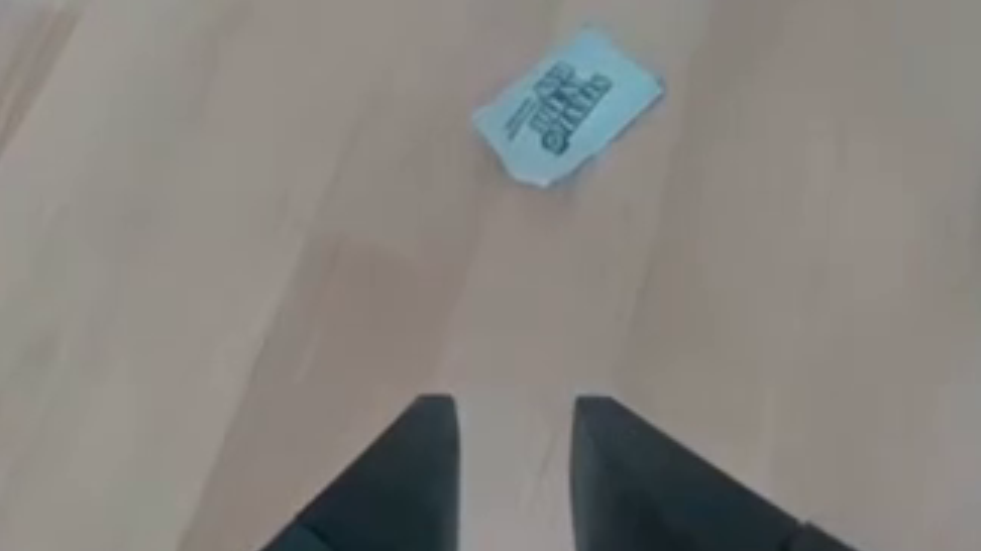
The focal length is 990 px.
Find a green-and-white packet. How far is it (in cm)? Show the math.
Position in the image: (576, 101)
Edges: (536, 68), (601, 148)
Span in pixels = √((601 − 536)² + (148 − 68)²) = 103 px
True span ≈ 3.3 cm
Distance = focal length × true span / span in pixels = 990 × 3.3 / 103 = 31.7 cm
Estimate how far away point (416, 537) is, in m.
0.071
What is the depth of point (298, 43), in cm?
30.7
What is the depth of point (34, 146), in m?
0.289
